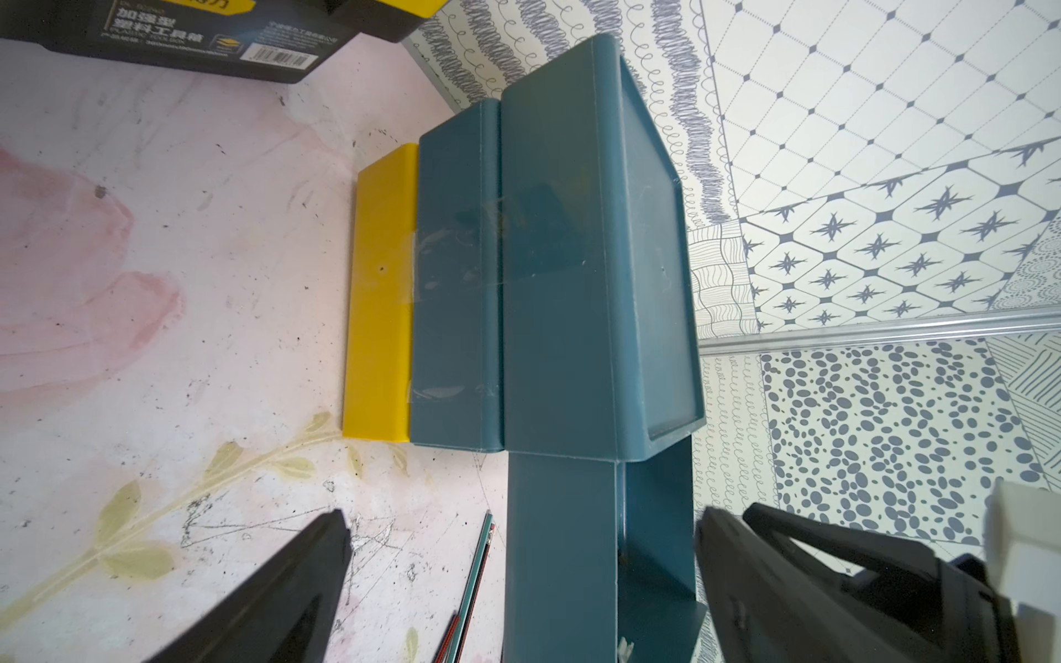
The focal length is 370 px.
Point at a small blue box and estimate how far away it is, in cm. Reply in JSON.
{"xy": [455, 394], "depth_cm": 21.6}
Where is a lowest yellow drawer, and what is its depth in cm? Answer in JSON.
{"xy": [384, 212], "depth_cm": 27.6}
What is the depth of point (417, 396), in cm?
23.5
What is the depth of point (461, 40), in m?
0.407
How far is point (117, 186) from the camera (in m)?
0.197
